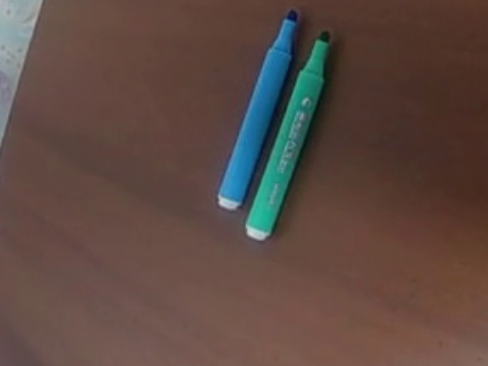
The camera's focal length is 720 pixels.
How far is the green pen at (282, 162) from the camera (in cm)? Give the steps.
Actual size ~ 12.1 cm
Edges: (254, 240), (328, 38)
Size in pixels = sqrt((328 - 254)**2 + (240 - 38)**2) = 215 px
Distance = focal length * actual size / size in pixels = 720 * 12.1 / 215 = 40.5 cm
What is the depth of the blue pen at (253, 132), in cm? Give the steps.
Actual size ~ 12.2 cm
Edges: (227, 207), (295, 12)
Size in pixels = sqrt((295 - 227)**2 + (207 - 12)**2) = 207 px
Distance = focal length * actual size / size in pixels = 720 * 12.2 / 207 = 42.4 cm
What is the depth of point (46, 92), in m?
0.642
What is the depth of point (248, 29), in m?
0.460
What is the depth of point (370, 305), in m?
0.343
